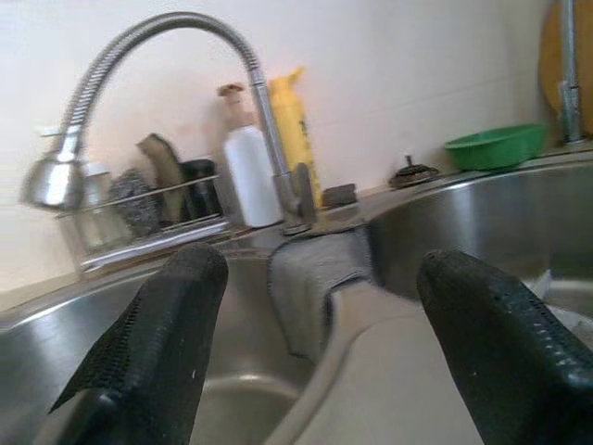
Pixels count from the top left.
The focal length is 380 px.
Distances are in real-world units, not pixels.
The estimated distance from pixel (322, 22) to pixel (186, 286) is 22.1 inches.
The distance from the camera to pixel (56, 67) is 18.8 inches.
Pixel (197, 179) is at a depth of 19.1 inches.
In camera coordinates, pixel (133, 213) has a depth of 18.6 inches.
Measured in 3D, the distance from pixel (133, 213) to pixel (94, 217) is 2.2 inches.
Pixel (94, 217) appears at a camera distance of 18.9 inches.
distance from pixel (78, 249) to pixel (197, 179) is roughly 7.0 inches
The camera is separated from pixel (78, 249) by 19.0 inches.
